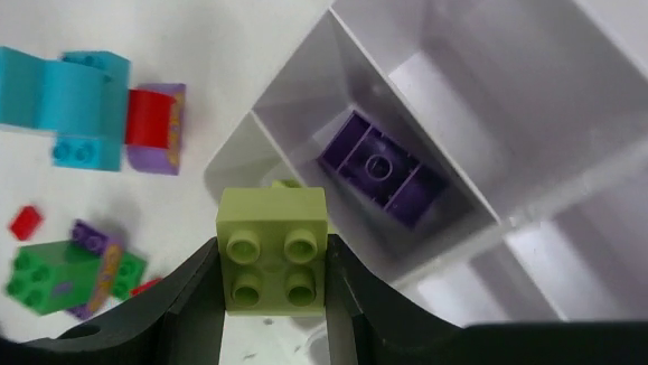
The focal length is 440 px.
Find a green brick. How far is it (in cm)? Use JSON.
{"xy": [271, 227], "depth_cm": 13.0}
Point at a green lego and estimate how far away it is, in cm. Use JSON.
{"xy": [131, 267], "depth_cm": 30.6}
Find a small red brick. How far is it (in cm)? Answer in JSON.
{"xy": [29, 218], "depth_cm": 34.0}
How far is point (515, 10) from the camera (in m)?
0.140
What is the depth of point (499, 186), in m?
0.234
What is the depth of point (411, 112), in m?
0.149
